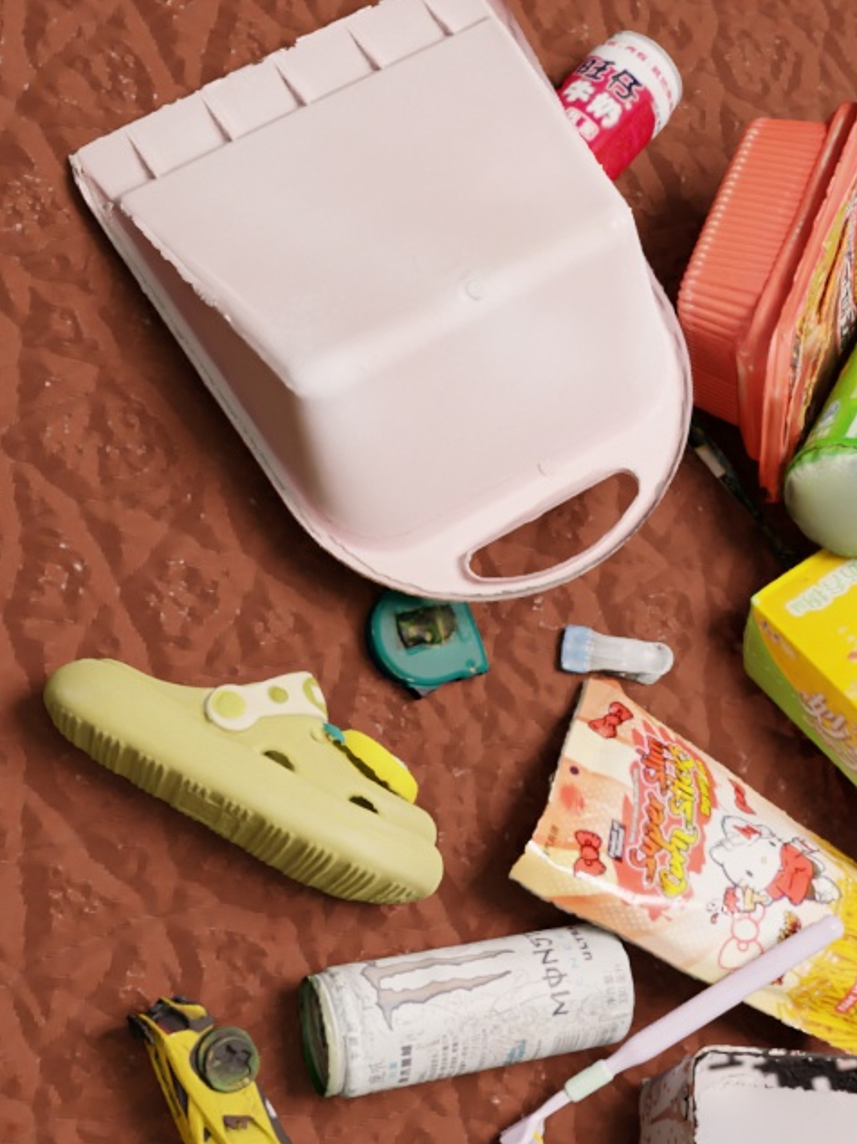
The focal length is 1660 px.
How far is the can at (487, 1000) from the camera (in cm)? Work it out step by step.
Edges: (301, 1040), (632, 974)
Actual span: about 15.5 cm
Span in pixels = sqrt((632 - 301)^2 + (1040 - 974)^2) = 338 px
Depth = focal length * actual span / span in pixels = 1660 * 15.5 / 338 = 76.1 cm
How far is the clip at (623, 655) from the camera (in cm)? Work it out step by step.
Edges: (558, 646), (673, 665)
Actual span: about 5.9 cm
Span in pixels = sqrt((673 - 558)^2 + (665 - 646)^2) = 117 px
Depth = focal length * actual span / span in pixels = 1660 * 5.9 / 117 = 83.7 cm
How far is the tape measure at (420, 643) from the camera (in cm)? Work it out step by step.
Edges: (366, 643), (483, 643)
Actual span: about 5.6 cm
Span in pixels = 483 - 366 = 117 px
Depth = focal length * actual span / span in pixels = 1660 * 5.6 / 117 = 79.5 cm
